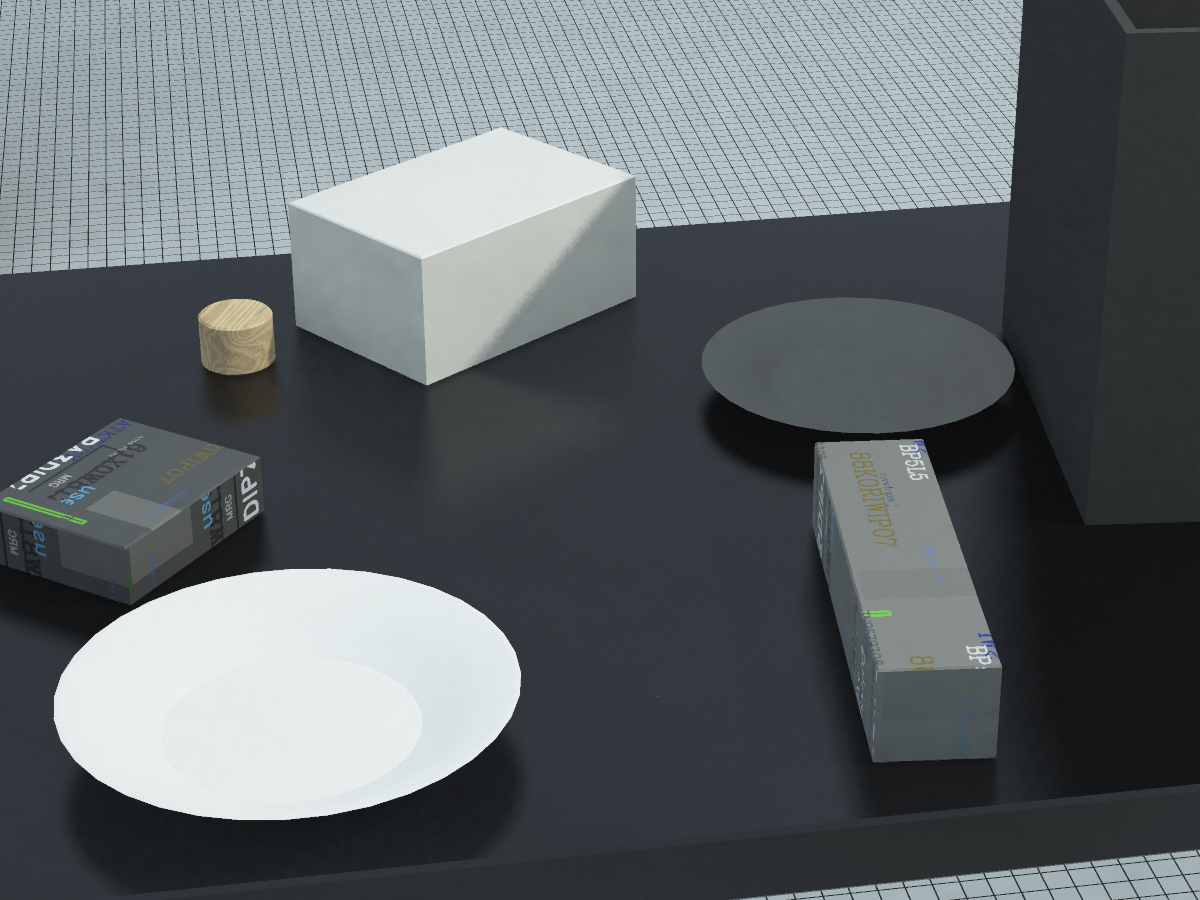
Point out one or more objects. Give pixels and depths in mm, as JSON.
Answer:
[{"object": "plate", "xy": [858, 365], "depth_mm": 1301}]

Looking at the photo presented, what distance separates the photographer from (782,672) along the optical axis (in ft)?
3.501

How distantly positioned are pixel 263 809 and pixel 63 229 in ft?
7.996

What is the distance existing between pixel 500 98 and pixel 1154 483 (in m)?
2.618

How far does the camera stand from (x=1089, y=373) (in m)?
1.152

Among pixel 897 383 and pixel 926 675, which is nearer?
pixel 926 675

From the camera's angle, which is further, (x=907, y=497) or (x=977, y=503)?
(x=977, y=503)

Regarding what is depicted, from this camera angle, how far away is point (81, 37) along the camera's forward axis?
394.6 cm

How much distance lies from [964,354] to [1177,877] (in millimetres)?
967

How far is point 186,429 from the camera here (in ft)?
4.123

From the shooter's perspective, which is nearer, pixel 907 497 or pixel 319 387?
pixel 907 497

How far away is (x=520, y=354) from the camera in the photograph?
52.14 inches

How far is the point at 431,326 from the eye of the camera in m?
1.283

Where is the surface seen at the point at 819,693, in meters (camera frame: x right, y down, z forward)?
(0.085, 0.094, 1.053)

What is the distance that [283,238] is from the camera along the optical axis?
328.4 cm

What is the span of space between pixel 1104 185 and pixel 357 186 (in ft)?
1.304

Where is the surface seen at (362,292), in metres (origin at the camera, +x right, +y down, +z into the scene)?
(-0.113, -0.075, 1.305)

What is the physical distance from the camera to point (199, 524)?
114.5 centimetres
